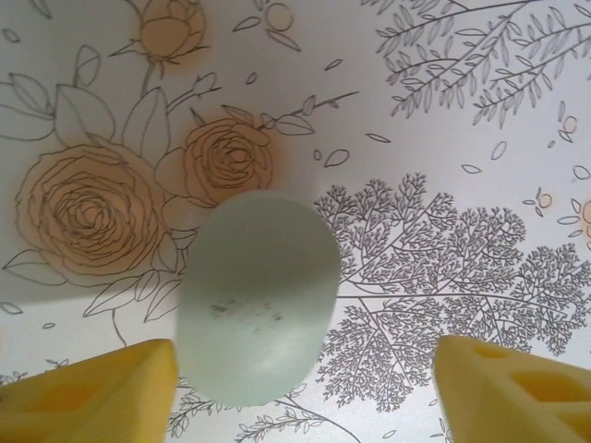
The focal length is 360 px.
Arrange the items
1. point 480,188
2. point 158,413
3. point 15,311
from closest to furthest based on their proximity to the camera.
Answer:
point 158,413 → point 15,311 → point 480,188

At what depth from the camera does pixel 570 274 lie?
14.5cm

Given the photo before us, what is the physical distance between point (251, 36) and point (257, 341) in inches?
3.33

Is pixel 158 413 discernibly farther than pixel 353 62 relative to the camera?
No

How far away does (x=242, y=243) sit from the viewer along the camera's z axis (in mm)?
90

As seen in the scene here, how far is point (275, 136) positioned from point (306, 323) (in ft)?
0.182

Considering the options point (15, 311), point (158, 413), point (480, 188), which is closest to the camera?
point (158, 413)

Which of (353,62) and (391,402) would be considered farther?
(391,402)

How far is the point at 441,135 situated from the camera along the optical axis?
0.121m

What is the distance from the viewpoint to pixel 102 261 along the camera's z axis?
106 millimetres

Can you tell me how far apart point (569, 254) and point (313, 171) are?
11.2cm

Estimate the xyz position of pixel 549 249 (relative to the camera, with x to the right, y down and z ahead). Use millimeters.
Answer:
(99, 11, 140)

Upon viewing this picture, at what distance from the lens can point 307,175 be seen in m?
0.114

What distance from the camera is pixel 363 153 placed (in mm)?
116

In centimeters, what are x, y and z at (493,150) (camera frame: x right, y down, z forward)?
(6.9, -2.5, 12.6)

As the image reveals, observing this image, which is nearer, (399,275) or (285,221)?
(285,221)

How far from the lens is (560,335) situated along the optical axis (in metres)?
0.151

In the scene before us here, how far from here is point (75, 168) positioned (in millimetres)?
100

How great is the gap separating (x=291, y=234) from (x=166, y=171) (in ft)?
0.140

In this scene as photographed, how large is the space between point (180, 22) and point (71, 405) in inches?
3.73

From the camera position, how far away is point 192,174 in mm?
107

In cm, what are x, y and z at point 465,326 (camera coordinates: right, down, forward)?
(6.5, 4.1, 13.9)
